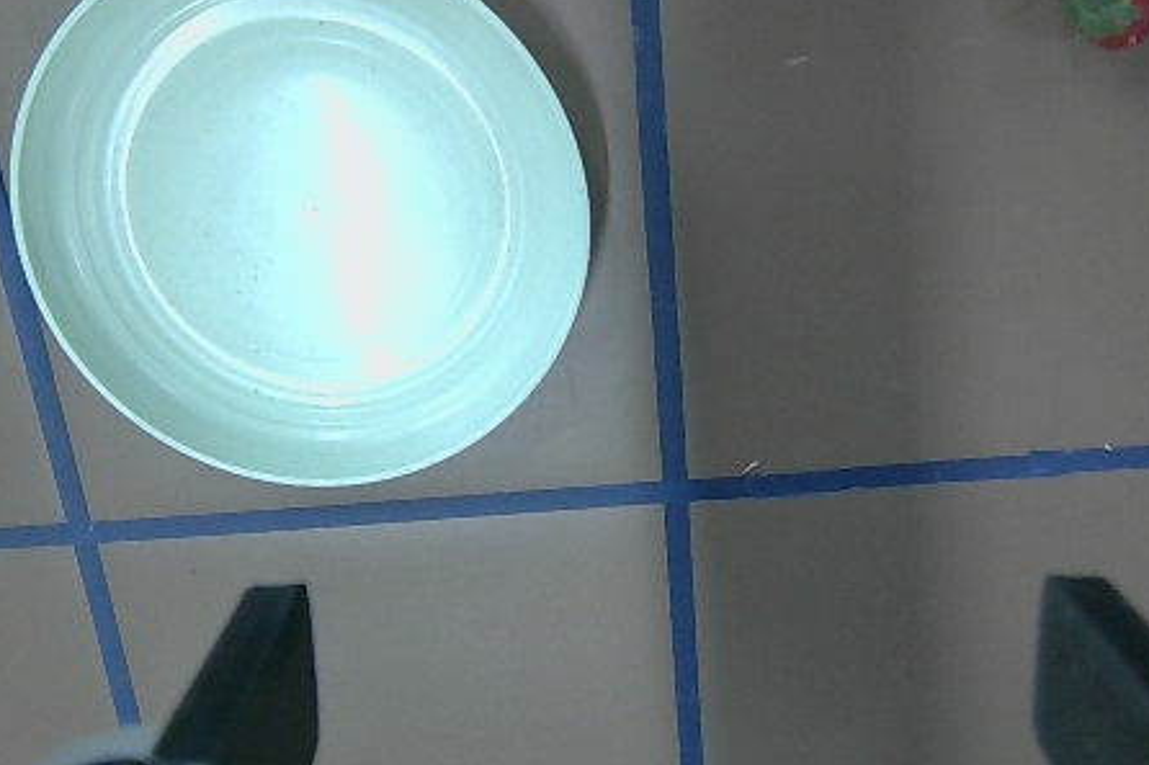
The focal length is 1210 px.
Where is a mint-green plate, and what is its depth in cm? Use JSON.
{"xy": [300, 204], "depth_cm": 42.7}
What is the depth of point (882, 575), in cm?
48.5
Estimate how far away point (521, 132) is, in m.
0.408
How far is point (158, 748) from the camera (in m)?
0.111
